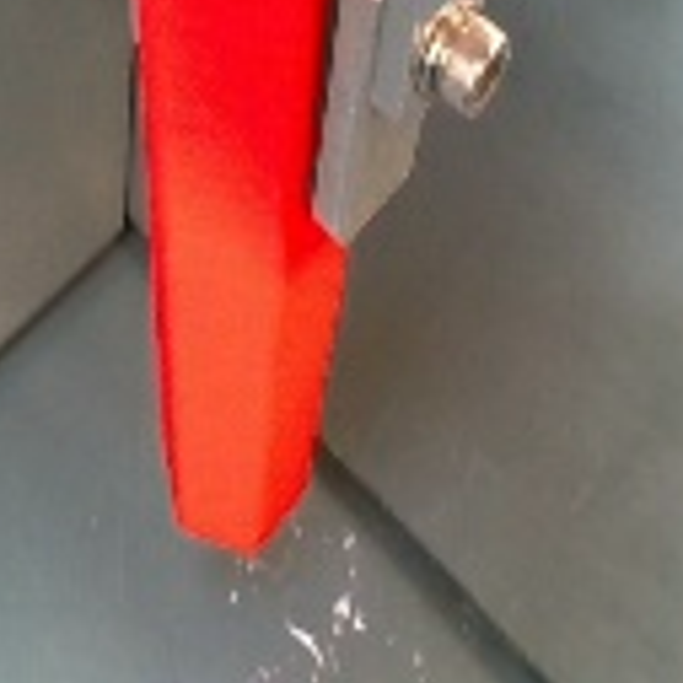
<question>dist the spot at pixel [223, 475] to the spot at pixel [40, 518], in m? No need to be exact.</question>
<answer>Best guess: 0.10 m.</answer>
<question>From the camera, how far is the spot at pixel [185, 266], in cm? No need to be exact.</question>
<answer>The depth is 16 cm.</answer>
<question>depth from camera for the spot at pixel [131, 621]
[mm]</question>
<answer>265 mm.</answer>
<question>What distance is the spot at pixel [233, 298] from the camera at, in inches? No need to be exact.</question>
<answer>Close to 6 in.</answer>
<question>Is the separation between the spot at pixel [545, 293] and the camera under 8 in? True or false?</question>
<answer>False</answer>
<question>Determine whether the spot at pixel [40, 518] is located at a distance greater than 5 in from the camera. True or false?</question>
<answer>True</answer>
